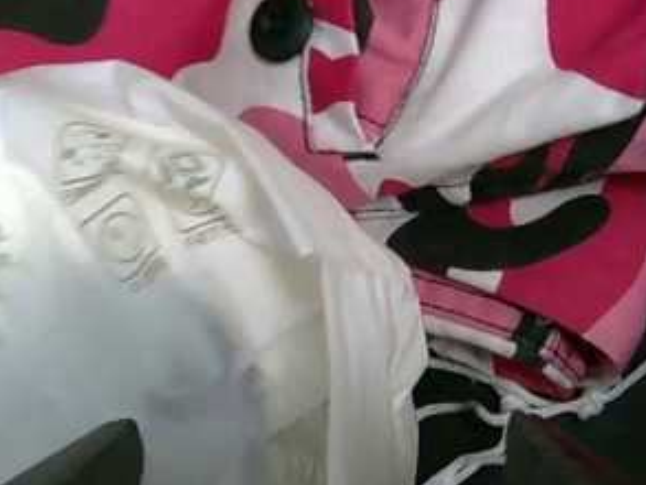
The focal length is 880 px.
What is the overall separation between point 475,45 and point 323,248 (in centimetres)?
10.3

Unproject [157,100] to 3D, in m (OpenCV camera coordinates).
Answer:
(-0.029, -0.025, 0.158)

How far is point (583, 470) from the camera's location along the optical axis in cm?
11.0

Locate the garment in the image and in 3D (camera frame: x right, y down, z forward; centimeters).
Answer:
(525,29), at (5.0, -5.2, 21.7)

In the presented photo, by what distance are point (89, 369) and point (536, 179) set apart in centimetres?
12.8

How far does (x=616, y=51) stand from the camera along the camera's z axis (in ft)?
0.685

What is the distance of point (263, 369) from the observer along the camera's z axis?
0.143m

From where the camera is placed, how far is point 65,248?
0.147 metres

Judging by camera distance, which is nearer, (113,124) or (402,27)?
(113,124)

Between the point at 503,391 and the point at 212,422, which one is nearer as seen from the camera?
the point at 212,422

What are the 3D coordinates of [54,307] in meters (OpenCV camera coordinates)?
(-0.045, 0.011, 0.147)

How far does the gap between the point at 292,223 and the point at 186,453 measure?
0.042m

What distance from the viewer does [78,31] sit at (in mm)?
257

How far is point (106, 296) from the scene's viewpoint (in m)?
0.147

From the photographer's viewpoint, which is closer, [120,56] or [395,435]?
[395,435]

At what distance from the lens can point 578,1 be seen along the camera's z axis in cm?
21.5

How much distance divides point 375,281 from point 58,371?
5.5 cm

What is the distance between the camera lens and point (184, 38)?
0.837 ft
